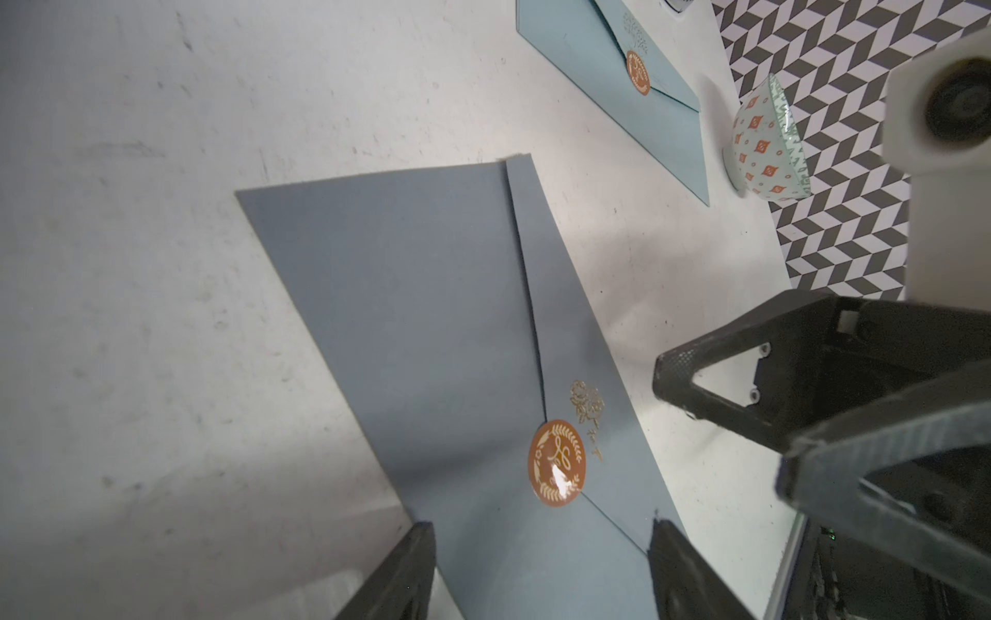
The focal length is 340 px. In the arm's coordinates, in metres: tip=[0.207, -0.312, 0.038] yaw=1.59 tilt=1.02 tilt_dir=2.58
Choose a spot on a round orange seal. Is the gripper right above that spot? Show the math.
Round orange seal: pixel (555, 466)
Going straight down, the gripper lands at: (478, 519)
Error right in the image ≈ 0.035 m
Error up in the image ≈ 0.014 m
Image right, in the arm's axes = (cos(yaw), sin(yaw)) = (cos(1.59), sin(1.59)) = (-0.019, 1.000)
Image up, in the arm's axes = (-sin(yaw), cos(yaw)) = (-1.000, -0.019)
Move = error right × image right + error up × image up = 0.035 × (-0.019, 1.000) + 0.014 × (-1.000, -0.019) = (-0.015, 0.035) m
New position = tip + move = (0.207, -0.312) + (-0.015, 0.035) = (0.192, -0.277) m
Distance to move = √((-0.015)² + 0.035²) = 0.038 m
Lined up (within 0.02 m)? 0.038 ≥ 0.02, so no
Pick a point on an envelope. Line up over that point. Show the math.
Envelope: pixel (586, 35)
Going straight down, the gripper lands at: (478, 519)
Error right in the image ≈ 0.061 m
Error up in the image ≈ 0.256 m
Image right, in the arm's axes = (cos(yaw), sin(yaw)) = (cos(1.59), sin(1.59)) = (-0.019, 1.000)
Image up, in the arm's axes = (-sin(yaw), cos(yaw)) = (-1.000, -0.019)
Move = error right × image right + error up × image up = 0.061 × (-0.019, 1.000) + 0.256 × (-1.000, -0.019) = (-0.257, 0.056) m
New position = tip + move = (0.207, -0.312) + (-0.257, 0.056) = (-0.050, -0.256) m
Distance to move = √((-0.257)² + 0.056²) = 0.263 m
Lined up before the move (within 0.02 m)? 0.263 ≥ 0.02, so no
